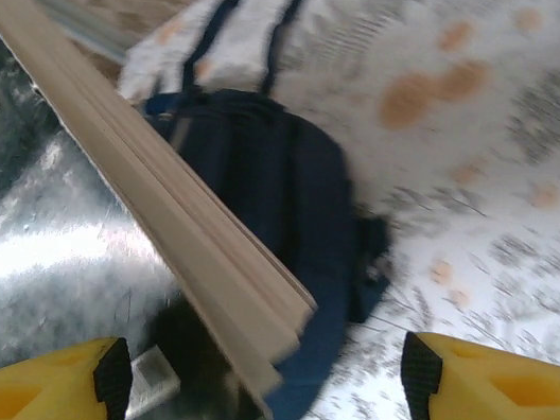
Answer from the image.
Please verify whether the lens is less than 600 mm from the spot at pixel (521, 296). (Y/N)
Y
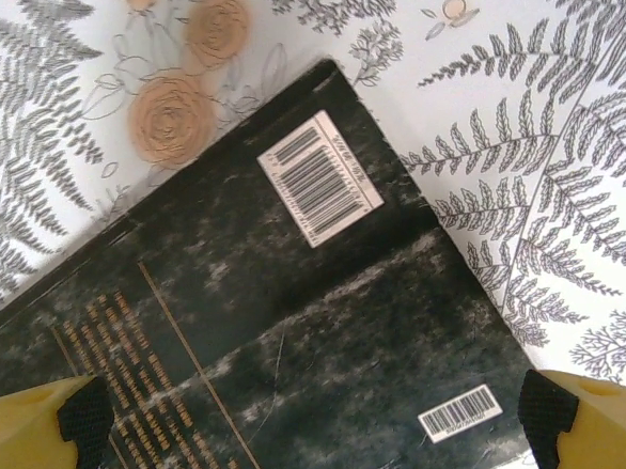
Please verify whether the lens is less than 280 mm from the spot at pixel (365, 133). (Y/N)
Y
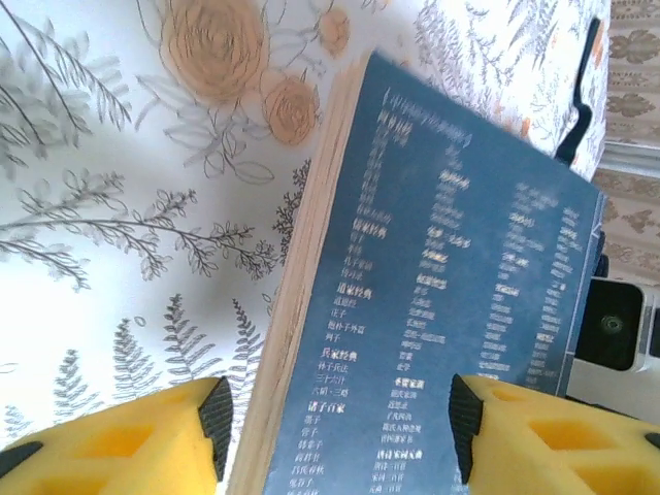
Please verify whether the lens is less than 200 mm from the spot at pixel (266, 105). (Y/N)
Y
